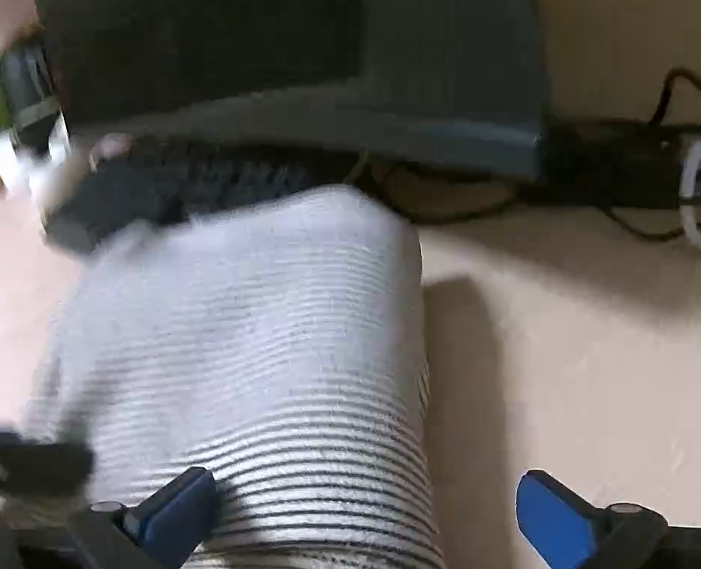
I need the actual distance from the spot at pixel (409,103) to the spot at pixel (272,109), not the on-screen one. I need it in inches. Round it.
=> Somewhere around 4 inches.
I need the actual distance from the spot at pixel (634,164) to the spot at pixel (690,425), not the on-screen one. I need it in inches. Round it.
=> Somewhere around 7 inches.
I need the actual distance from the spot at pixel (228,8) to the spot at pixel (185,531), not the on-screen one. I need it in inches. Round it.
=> Somewhere around 12 inches.
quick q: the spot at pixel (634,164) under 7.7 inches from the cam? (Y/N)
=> N.
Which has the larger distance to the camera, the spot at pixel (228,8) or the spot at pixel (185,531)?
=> I think the spot at pixel (228,8).
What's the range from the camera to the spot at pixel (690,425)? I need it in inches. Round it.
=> The camera is 7 inches from the spot at pixel (690,425).
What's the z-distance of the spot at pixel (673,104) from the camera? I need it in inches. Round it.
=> Approximately 12 inches.
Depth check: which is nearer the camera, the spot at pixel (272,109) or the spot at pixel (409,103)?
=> It's the spot at pixel (409,103).
